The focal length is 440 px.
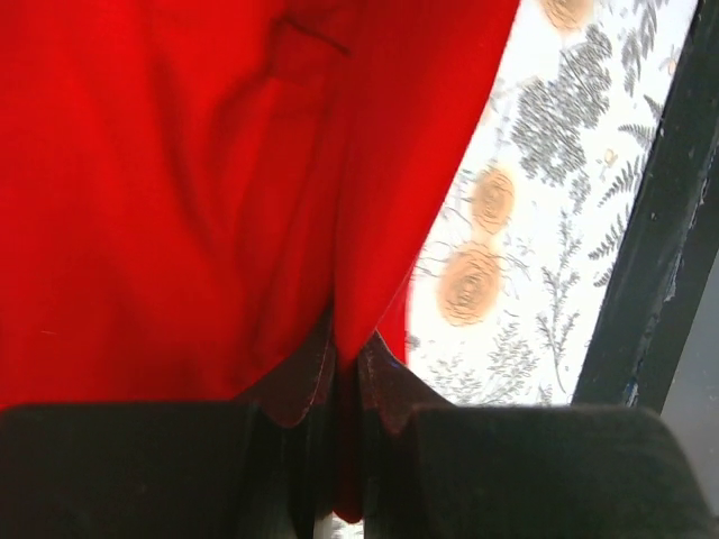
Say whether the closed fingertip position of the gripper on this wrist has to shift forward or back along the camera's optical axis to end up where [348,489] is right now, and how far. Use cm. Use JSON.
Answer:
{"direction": "back", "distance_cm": 5.4}

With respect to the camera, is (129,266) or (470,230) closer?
(129,266)

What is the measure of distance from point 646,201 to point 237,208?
0.254 m

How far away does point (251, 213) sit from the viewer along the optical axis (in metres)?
0.146

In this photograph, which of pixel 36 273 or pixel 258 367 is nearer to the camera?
pixel 36 273

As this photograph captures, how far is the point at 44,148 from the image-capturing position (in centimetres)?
12.0

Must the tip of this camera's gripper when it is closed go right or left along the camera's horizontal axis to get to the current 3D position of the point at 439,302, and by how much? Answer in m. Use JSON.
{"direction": "right", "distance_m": 0.042}

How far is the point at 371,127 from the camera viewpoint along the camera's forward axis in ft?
0.439

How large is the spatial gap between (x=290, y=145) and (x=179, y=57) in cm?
4.1

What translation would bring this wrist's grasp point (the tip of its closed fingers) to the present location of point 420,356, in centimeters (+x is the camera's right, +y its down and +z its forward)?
(3.3, 2.0, 5.2)

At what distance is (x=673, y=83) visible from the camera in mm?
259

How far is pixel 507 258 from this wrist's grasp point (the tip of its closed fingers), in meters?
0.107

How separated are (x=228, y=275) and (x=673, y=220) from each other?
0.295 meters

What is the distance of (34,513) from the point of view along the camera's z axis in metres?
0.029

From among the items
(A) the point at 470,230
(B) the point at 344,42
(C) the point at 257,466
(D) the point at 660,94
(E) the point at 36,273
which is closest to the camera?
(C) the point at 257,466

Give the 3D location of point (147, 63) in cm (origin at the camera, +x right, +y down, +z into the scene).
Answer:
(-5.7, -5.9, 12.3)

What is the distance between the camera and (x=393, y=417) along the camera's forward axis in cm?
6.7

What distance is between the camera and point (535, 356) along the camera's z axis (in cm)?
24.4

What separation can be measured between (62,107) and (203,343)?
80 millimetres

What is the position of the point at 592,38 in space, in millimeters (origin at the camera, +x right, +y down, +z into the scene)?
(121, -117, 217)

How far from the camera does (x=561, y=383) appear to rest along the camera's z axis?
26.3cm

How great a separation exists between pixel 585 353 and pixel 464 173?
6.05 inches

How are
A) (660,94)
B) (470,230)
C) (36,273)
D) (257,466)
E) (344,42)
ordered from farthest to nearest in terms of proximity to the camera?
(660,94) > (470,230) > (344,42) > (36,273) > (257,466)

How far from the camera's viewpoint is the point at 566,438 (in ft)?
0.104

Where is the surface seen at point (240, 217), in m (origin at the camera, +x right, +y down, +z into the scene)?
(-0.036, -0.019, 0.146)

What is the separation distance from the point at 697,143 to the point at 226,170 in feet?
1.012

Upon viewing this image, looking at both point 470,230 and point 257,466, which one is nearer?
point 257,466
